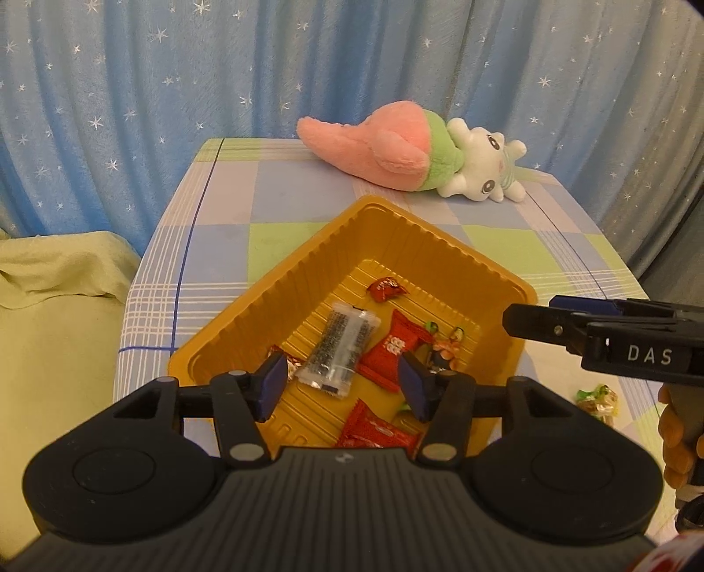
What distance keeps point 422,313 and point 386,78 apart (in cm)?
50.8

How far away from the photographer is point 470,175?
0.46m

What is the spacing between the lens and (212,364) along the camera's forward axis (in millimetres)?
228

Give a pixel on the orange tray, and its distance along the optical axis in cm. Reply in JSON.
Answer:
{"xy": [445, 253], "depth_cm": 32.5}

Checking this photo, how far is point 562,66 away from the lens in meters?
0.49

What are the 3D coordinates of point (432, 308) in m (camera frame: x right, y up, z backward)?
(0.094, -0.031, -0.341)

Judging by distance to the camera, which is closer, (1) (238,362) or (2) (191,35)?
(1) (238,362)

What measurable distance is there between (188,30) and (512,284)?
2.122 ft

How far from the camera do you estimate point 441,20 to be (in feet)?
1.38

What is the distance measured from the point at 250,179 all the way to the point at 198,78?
0.27 m

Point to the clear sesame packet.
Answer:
(339, 348)

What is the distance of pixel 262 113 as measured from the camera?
1.890ft

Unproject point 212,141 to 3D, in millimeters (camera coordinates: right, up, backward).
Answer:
(-248, 260, -547)

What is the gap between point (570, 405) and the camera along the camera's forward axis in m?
0.07

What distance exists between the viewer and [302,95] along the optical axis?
1.860 ft

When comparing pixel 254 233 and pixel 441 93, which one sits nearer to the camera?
pixel 254 233

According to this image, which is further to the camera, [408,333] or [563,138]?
[563,138]

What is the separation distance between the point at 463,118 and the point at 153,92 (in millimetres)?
660

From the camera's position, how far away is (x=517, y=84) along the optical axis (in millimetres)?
567
